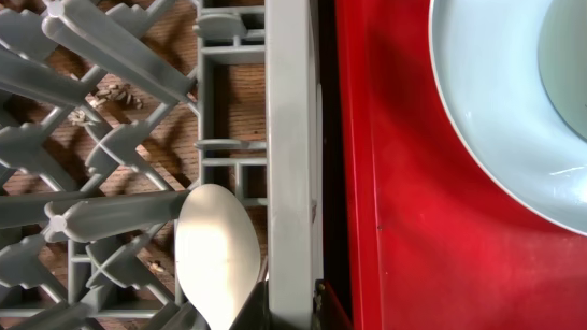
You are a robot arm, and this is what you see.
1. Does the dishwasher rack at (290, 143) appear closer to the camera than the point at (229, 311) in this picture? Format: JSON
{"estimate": true}
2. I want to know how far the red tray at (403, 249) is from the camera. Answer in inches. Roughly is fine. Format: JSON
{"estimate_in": 7}
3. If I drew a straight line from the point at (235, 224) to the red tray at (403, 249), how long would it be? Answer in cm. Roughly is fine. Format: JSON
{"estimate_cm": 8}
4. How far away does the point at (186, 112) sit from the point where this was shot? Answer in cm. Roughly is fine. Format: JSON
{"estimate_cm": 17}
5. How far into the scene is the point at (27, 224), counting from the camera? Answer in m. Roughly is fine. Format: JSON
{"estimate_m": 0.13}
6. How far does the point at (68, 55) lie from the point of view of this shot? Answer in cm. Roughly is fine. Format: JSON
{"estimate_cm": 18}
